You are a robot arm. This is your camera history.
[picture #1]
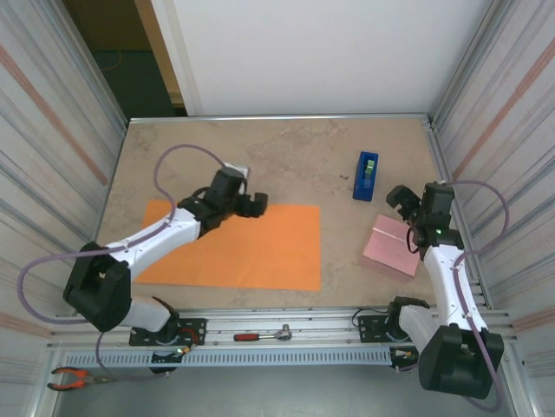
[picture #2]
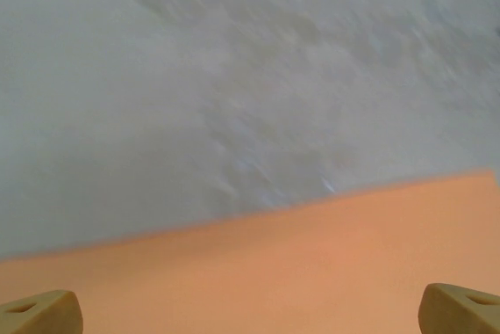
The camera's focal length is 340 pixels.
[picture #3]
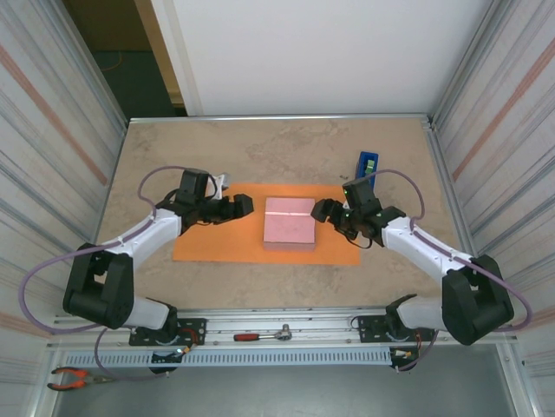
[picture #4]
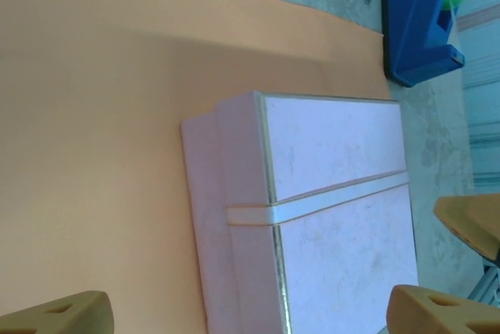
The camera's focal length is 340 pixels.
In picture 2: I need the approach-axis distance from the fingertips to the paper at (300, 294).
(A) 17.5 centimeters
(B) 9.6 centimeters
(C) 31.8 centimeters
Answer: B
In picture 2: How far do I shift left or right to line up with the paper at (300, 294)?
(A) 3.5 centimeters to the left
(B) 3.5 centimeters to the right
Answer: B
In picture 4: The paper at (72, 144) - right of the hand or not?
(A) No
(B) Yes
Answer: A
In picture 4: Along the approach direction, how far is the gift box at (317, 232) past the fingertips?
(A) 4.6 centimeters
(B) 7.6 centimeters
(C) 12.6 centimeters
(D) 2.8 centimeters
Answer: B
